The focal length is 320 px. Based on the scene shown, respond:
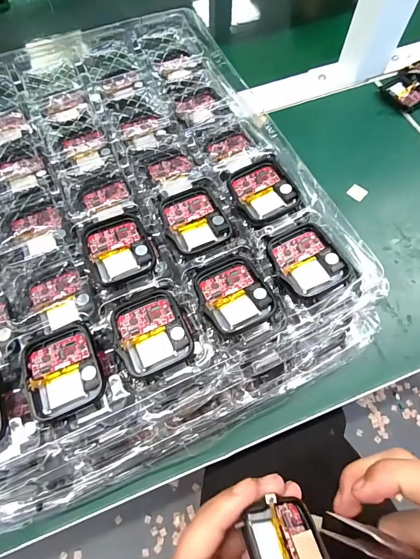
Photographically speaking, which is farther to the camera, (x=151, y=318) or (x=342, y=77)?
(x=342, y=77)

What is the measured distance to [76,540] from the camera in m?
0.772

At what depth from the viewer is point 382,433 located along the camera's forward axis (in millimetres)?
869

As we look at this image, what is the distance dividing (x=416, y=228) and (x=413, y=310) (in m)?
0.082

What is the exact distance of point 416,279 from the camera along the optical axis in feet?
0.916

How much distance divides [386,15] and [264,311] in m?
0.353

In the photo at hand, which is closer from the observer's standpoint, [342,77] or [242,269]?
[242,269]

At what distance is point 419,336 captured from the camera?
0.847 ft

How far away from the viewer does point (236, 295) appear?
0.608 feet

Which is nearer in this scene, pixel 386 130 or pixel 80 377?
pixel 80 377

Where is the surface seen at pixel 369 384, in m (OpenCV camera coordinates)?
(0.123, 0.081, 0.247)

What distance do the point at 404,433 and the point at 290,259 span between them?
0.934m

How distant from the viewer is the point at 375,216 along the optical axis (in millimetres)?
303

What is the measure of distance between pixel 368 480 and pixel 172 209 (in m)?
0.185

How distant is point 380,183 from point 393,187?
0.013 meters

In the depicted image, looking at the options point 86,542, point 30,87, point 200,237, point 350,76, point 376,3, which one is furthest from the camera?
point 86,542

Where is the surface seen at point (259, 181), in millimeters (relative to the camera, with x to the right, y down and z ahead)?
(32, -65, 211)

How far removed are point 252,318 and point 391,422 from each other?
92.5 cm

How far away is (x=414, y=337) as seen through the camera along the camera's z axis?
25.7cm

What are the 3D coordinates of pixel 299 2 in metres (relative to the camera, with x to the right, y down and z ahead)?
(0.299, -0.925, 1.067)

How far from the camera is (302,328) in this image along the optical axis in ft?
0.629

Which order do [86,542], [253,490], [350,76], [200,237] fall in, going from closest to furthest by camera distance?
[253,490], [200,237], [350,76], [86,542]

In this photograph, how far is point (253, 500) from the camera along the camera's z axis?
0.165 meters
